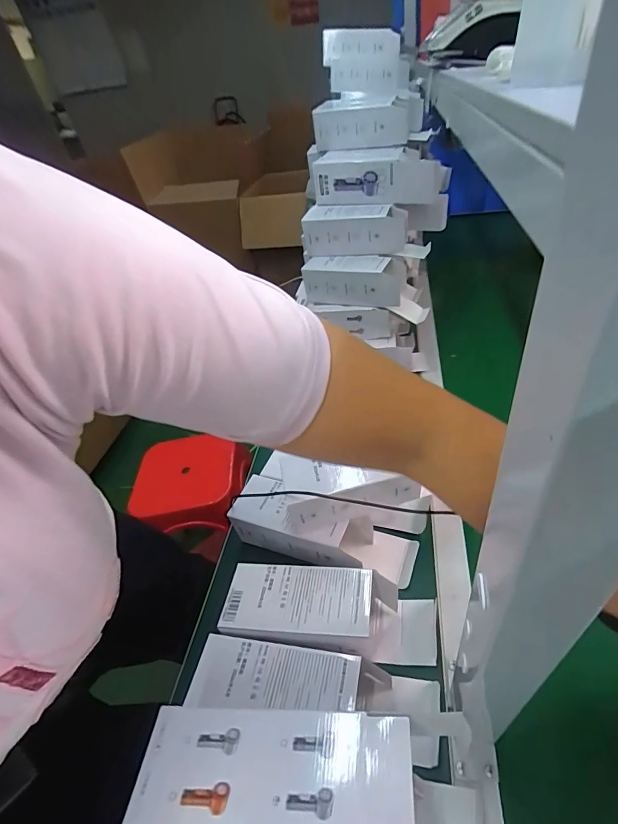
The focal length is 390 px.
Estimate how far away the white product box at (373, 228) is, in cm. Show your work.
Opposite edges: (303, 248), (428, 249)
Actual size ≈ 24.5 cm
Size in the image = √((428 - 303)² + (249 - 248)²) = 125 px
Depth = focal length × actual size / size in the image = 390 × 24.5 / 125 = 76.4 cm
